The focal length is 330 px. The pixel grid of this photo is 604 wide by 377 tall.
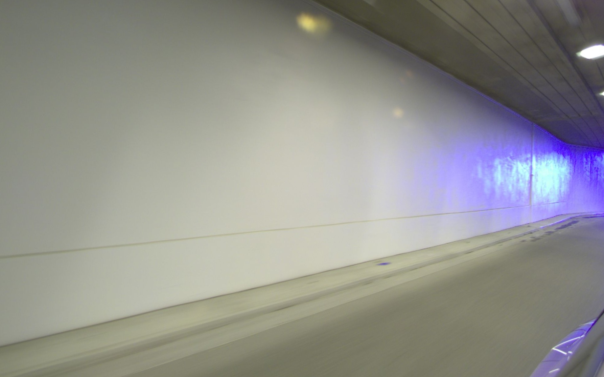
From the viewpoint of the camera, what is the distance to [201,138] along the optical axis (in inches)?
160

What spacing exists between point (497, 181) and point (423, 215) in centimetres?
509

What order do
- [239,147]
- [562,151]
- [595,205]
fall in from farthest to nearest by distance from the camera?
1. [595,205]
2. [562,151]
3. [239,147]

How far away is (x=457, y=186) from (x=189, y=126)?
7502 millimetres

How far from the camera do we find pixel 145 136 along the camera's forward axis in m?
3.61

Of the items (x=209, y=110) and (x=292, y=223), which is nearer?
(x=209, y=110)

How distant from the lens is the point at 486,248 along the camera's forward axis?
822cm

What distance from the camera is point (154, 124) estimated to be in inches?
145

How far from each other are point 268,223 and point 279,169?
2.59 feet

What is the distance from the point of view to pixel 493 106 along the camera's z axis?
10.6 meters

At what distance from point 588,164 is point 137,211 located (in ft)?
90.5

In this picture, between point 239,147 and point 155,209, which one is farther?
point 239,147

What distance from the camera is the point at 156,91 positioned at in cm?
371

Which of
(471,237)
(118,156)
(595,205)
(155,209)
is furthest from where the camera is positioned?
(595,205)

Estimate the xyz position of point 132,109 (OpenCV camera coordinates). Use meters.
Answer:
(-1.85, -0.84, 3.54)

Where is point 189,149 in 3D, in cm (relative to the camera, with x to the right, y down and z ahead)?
(-137, -46, 396)

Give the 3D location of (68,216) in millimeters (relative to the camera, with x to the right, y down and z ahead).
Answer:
(-2292, 262, 3184)

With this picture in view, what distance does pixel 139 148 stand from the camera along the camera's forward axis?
3.59 m

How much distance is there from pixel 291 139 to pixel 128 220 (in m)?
2.51

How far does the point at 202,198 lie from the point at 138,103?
127cm

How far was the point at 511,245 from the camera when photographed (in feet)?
28.3

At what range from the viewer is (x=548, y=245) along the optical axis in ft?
28.6

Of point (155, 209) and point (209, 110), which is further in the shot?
point (209, 110)
